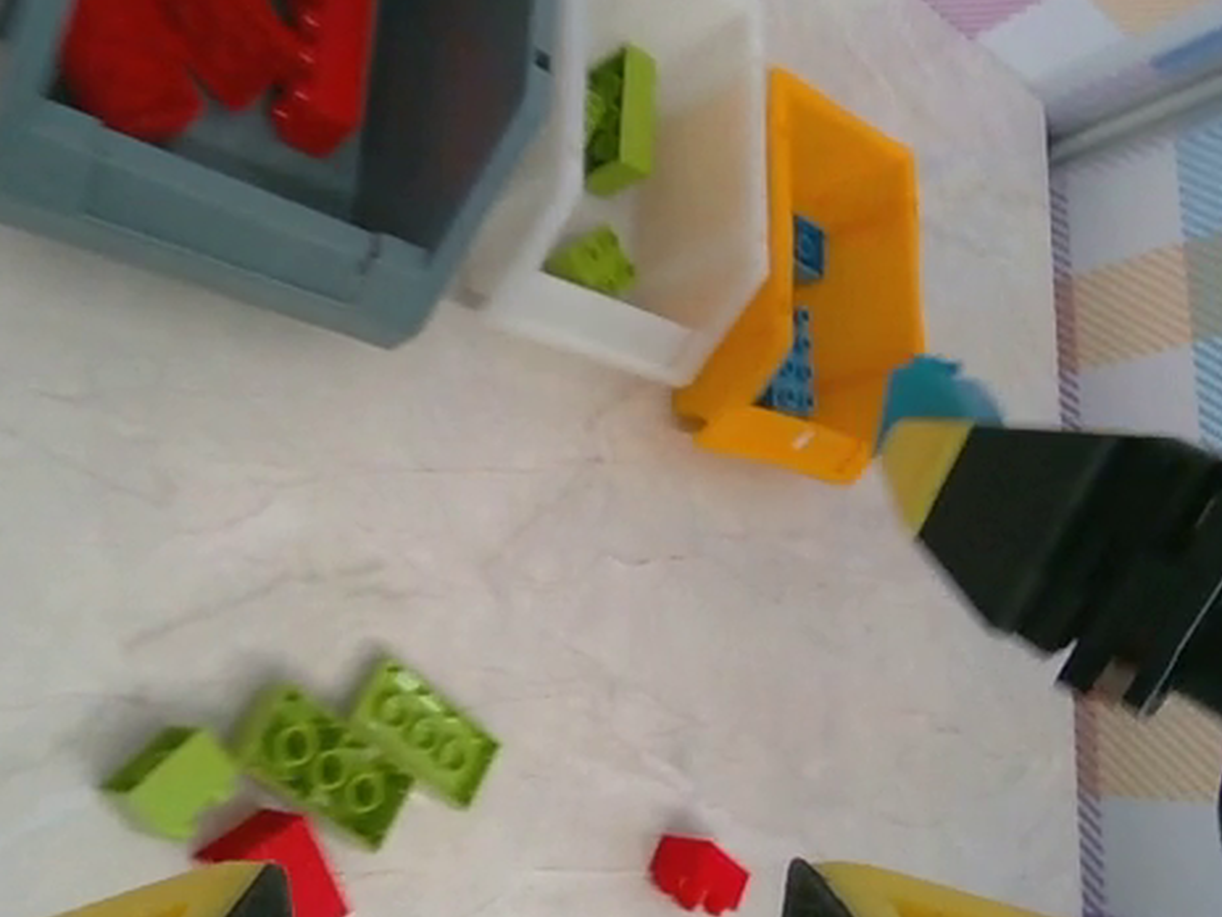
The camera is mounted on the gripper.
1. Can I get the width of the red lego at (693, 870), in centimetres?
4 centimeters
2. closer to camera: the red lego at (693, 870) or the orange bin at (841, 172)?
the red lego
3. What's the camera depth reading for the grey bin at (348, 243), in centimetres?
35 centimeters
